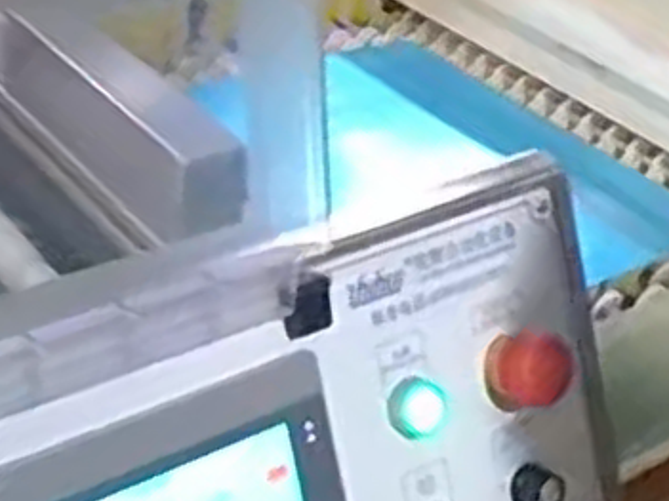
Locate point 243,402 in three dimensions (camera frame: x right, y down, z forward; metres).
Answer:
(-0.043, 0.071, 0.565)

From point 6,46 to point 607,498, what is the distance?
0.771 meters

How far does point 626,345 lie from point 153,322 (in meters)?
0.585

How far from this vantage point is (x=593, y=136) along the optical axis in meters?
1.467

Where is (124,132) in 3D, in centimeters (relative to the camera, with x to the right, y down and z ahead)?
(-23.9, -13.5, 136.6)

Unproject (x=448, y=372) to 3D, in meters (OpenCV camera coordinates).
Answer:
(0.060, 0.065, 0.654)

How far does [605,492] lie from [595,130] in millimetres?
814

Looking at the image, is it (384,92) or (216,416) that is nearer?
(216,416)

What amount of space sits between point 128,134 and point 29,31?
8.49 inches

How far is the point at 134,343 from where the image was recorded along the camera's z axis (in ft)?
1.716

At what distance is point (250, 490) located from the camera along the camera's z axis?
22.49 inches

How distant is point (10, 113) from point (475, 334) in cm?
79.6

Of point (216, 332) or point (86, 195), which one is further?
point (86, 195)

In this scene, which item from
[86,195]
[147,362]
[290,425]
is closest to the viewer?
[147,362]

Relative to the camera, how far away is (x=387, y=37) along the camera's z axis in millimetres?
1604

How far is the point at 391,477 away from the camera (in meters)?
0.627

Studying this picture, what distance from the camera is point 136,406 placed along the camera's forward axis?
20.98 inches

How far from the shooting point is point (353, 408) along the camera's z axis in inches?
23.97

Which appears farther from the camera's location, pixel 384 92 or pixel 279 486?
pixel 384 92

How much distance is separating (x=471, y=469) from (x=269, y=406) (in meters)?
0.142

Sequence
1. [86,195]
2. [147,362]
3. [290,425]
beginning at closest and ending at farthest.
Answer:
[147,362], [290,425], [86,195]

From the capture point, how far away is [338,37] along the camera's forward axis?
1.552 metres

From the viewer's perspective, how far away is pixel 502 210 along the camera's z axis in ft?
2.207
